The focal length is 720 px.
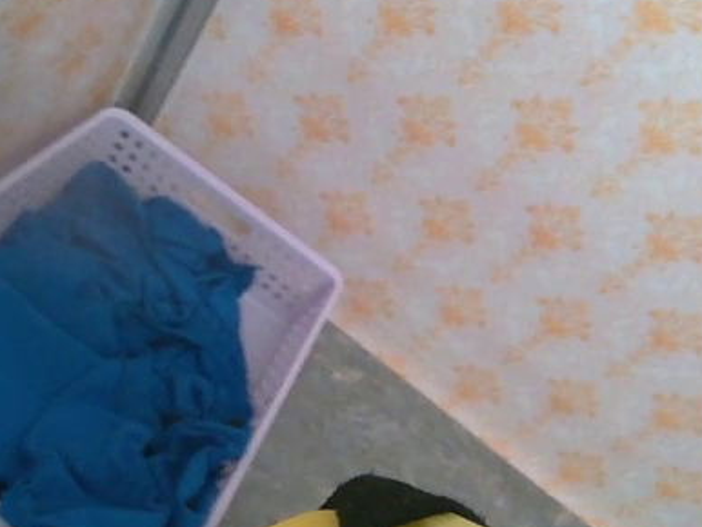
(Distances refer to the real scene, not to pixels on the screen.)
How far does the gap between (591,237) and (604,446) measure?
239mm

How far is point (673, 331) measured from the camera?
2.054 feet

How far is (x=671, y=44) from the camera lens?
507 mm

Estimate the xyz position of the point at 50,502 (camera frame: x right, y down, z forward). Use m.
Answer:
(-0.163, 0.130, 0.382)

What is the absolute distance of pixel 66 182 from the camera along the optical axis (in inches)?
23.77

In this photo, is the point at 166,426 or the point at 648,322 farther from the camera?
the point at 648,322

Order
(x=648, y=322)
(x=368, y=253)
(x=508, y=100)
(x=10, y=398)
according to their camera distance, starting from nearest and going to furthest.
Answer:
(x=10, y=398) → (x=508, y=100) → (x=648, y=322) → (x=368, y=253)

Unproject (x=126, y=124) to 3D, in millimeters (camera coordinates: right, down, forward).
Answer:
(-192, -119, 608)

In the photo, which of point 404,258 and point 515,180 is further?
point 404,258

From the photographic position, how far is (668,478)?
71.3 cm

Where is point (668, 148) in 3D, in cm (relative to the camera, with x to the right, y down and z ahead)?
(24.1, -8.8, 54.6)

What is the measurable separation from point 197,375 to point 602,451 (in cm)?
42.5

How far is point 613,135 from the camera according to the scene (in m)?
0.555

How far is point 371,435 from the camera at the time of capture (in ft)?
2.176

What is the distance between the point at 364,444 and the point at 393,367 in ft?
0.342

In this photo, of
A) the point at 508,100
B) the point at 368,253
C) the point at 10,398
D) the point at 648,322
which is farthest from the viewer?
the point at 368,253

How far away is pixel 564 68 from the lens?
0.541 metres

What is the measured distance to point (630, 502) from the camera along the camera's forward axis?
0.745 metres

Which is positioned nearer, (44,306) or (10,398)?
(10,398)

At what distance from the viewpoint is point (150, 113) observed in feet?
2.209

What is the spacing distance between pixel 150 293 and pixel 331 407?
0.200 metres

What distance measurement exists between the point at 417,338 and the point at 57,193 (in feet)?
1.199

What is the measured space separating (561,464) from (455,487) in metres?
0.137
